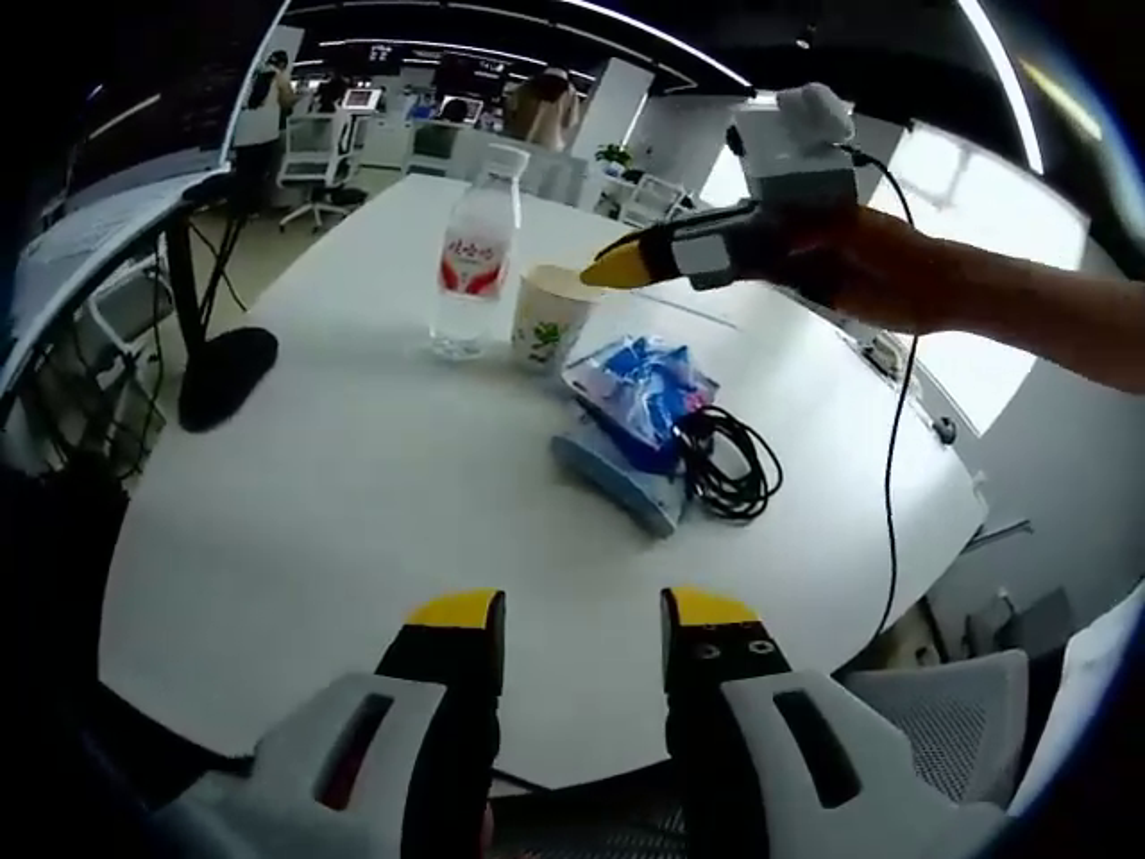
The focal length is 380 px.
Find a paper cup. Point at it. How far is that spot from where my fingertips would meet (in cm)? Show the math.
Where the fingertips would meet: at (576, 573), depth ≈ 12.4 cm
Paper cup: at (555, 303), depth ≈ 27.4 cm
Forward = object depth - fingertip depth = 27.4 - 12.4 = 15.0 cm
Right of the fingertips ≈ -1.9 cm
Down from the fingertips ≈ -14.4 cm
Distance = √(forward² + right² + down²) = √(15.0² + (-1.9)² + (-14.4)²) = 20.9 cm
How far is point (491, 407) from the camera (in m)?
0.276
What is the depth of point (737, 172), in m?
3.325
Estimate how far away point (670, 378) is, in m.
0.348
